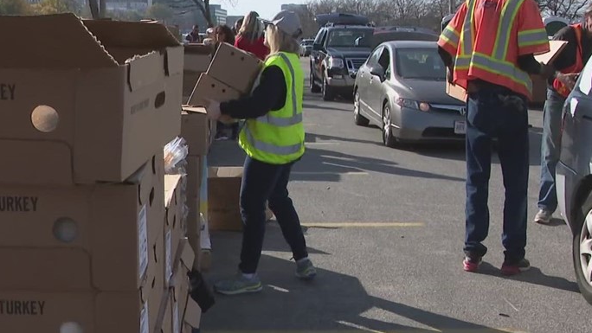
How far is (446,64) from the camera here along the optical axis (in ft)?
18.6

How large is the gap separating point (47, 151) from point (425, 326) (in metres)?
3.20

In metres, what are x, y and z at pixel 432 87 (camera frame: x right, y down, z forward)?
(1.97, -1.14, 10.99)

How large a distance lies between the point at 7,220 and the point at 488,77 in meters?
3.96

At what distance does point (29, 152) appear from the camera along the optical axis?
5.76ft

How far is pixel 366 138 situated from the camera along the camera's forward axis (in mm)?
12410

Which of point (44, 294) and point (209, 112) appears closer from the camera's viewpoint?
point (44, 294)

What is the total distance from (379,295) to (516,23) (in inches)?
79.9

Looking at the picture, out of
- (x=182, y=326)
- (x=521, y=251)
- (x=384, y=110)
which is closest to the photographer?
(x=182, y=326)

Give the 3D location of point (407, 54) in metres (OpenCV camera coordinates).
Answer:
(1.76, -1.77, 12.04)

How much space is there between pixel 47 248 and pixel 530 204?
6.71 m

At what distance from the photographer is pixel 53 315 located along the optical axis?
1.88 m

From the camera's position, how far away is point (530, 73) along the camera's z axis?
17.3ft

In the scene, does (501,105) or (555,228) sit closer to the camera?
(501,105)

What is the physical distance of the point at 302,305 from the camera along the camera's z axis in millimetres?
4821

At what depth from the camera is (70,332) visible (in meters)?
1.89

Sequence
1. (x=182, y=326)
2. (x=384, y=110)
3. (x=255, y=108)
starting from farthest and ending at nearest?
1. (x=384, y=110)
2. (x=255, y=108)
3. (x=182, y=326)

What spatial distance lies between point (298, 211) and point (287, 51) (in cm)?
292

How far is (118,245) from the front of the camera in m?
1.82

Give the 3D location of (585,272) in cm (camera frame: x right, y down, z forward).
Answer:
(182, 66, 484)

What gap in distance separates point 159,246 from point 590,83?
3.70 metres

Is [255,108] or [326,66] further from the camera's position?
[326,66]

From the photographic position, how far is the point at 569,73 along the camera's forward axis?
22.5ft
